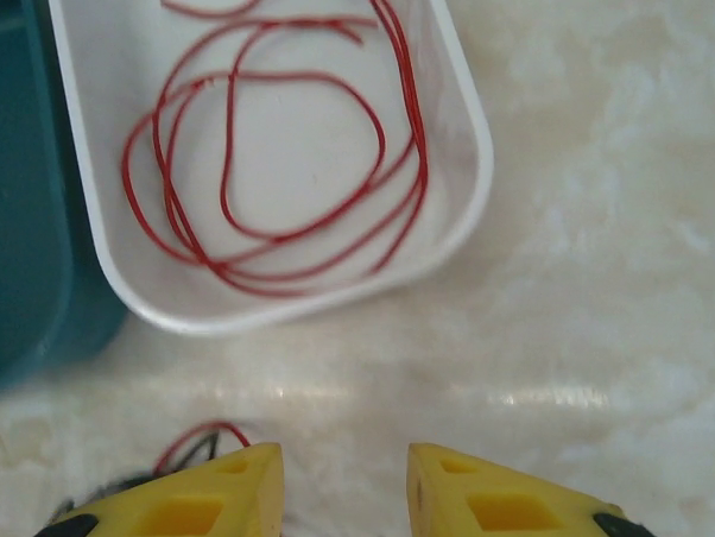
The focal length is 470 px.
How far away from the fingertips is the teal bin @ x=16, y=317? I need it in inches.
9.8 inches.
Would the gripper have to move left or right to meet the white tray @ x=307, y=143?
Left.
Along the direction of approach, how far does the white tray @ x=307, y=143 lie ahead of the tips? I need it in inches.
7.5 inches.
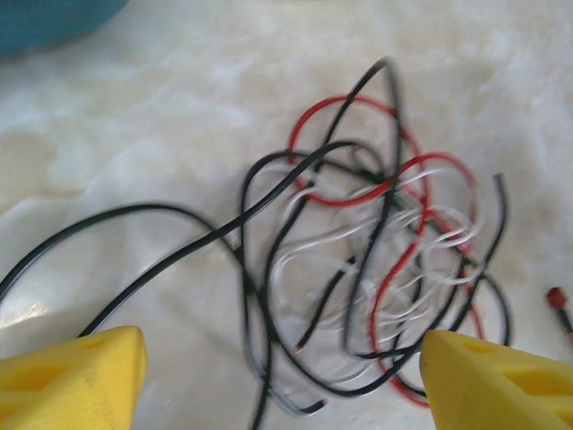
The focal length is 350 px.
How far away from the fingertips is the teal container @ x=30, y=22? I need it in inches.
4.6 inches.
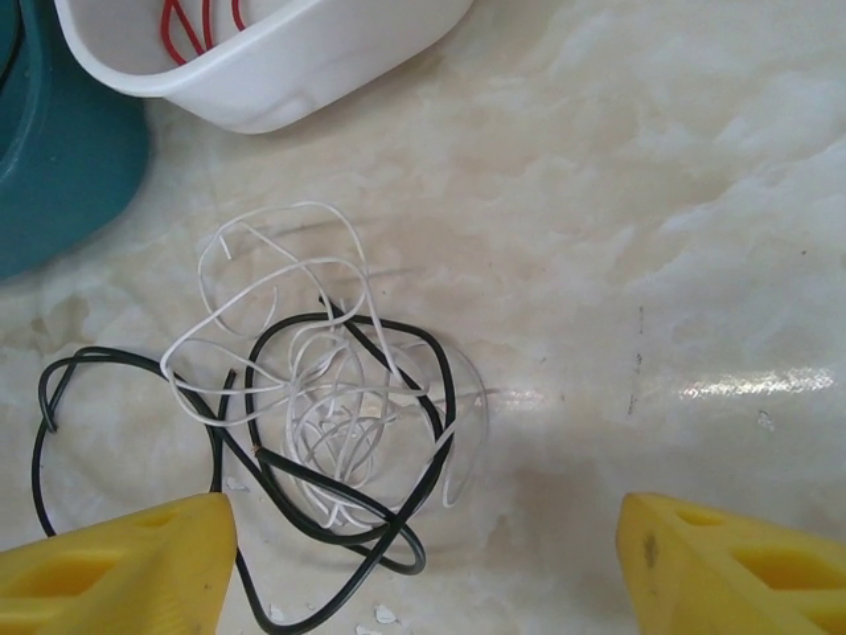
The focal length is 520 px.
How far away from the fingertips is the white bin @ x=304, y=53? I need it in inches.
6.2 inches.
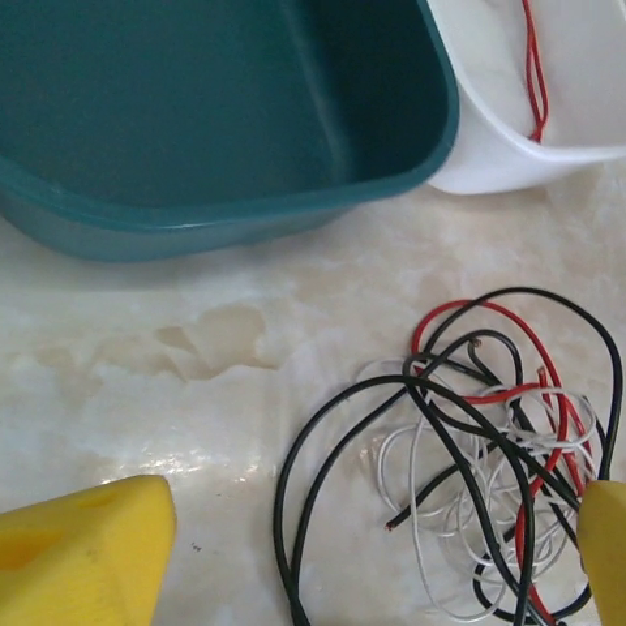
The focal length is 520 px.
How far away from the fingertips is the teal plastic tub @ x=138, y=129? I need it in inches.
6.5 inches.
